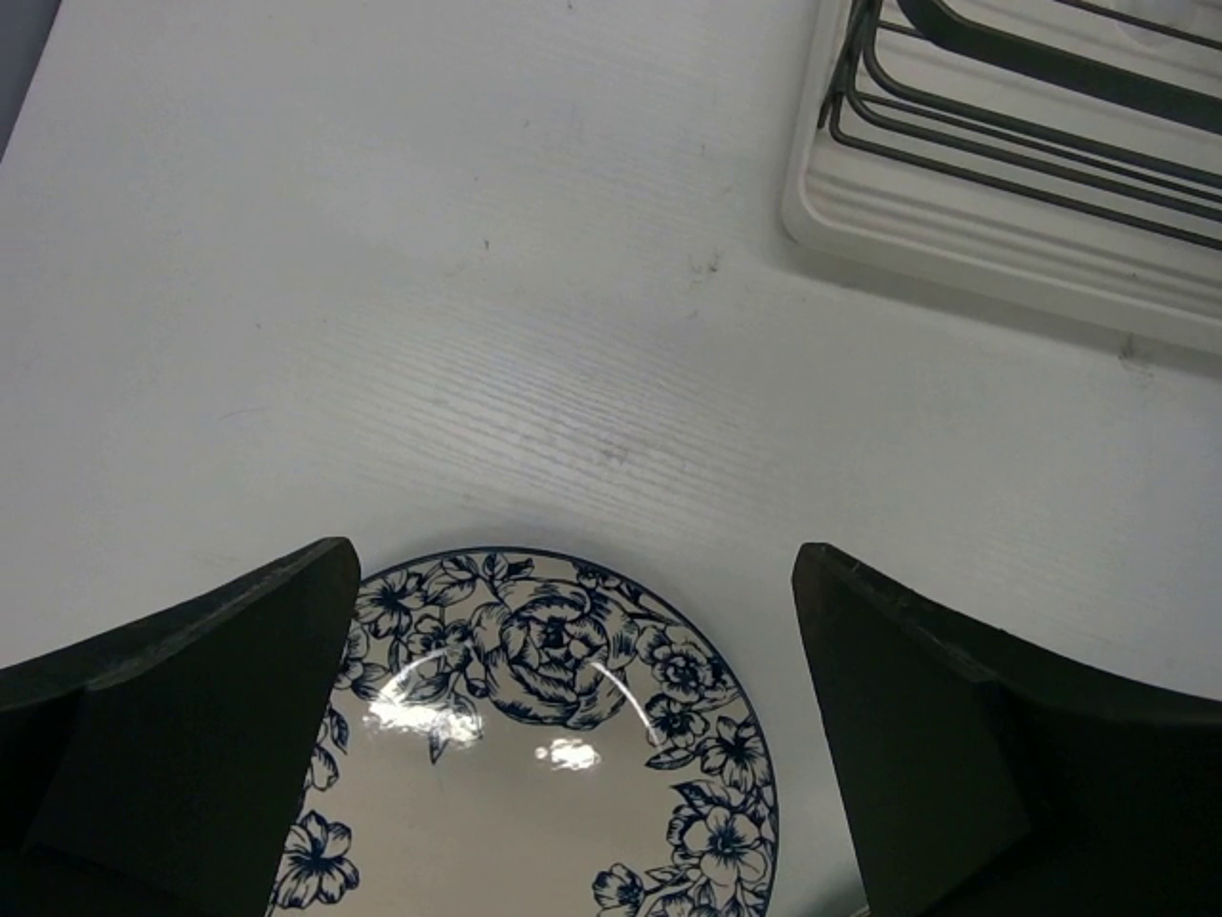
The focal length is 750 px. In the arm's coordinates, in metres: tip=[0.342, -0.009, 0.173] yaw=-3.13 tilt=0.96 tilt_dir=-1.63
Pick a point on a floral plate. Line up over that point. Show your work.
Floral plate: at (541, 746)
Going straight down, the gripper lands at: (552, 541)
Error right in the picture ≈ -0.004 m
Error up in the picture ≈ -0.080 m
Picture right, in the arm's axes = (cos(yaw), sin(yaw)) = (cos(-3.13), sin(-3.13)) = (-1.000, -0.012)
Picture up, in the arm's axes = (-sin(yaw), cos(yaw)) = (0.012, -1.000)
Move = error right · picture right + error up · picture up = -0.004 · (-1.000, -0.012) + (-0.080) · (0.012, -1.000) = (0.003, 0.080) m
Target = tip + move = (0.342, -0.009) + (0.003, 0.080) = (0.345, 0.071) m
Distance to move = √(0.003² + 0.080²) = 0.080 m
Lined up before the move (within 0.02 m)? 0.080 ≥ 0.02, so no
